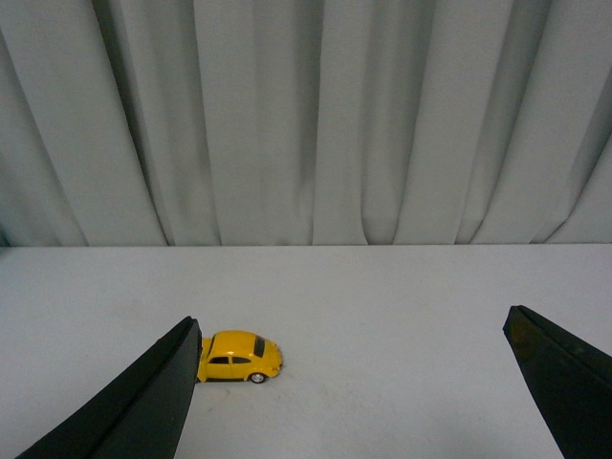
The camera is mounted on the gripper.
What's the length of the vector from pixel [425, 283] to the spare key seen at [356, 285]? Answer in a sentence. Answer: I don't see any spare key in this image.
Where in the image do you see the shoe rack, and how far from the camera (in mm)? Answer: I can't see the shoe rack here.
How far is pixel [273, 45] from where the picture was taken? Answer in a sentence. Answer: From the lens, pixel [273, 45] is about 447 mm away.
How far from the camera would you say pixel [98, 154] is? Answer in a sentence. Answer: The camera is separated from pixel [98, 154] by 530 mm.
